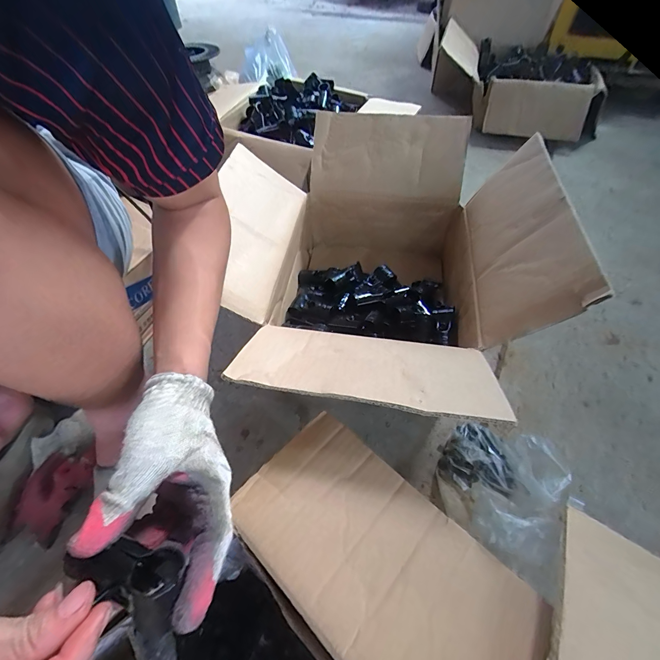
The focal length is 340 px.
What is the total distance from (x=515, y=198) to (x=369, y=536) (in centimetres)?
43.9

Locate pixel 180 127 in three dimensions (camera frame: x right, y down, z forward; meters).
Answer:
(-0.106, -0.144, 0.240)

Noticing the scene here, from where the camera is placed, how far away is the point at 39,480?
1.337ft

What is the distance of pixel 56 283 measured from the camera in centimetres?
19.0

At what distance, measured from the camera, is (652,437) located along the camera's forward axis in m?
0.471

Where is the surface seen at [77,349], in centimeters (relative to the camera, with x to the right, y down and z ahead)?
(-16.8, 1.3, 22.5)

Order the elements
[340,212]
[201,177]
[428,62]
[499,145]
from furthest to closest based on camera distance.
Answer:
[428,62] → [499,145] → [340,212] → [201,177]

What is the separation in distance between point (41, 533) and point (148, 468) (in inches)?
12.58

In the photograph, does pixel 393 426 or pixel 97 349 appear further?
pixel 393 426

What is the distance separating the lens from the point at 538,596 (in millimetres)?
269

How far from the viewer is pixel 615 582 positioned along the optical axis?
26.3 centimetres

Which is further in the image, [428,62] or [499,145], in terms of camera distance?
[428,62]

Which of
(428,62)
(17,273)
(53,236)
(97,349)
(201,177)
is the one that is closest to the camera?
(17,273)

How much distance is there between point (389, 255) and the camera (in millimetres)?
679

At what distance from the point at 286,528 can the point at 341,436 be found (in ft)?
0.320

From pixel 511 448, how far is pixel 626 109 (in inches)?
44.25

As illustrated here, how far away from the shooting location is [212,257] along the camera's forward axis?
0.344 metres

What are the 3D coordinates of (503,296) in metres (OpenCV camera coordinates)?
(0.211, -0.041, 0.409)

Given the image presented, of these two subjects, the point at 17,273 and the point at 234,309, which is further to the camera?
the point at 234,309

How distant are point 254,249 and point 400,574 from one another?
16.13 inches

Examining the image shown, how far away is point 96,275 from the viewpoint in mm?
227

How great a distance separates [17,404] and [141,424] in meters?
0.331

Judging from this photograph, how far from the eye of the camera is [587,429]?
19.23 inches
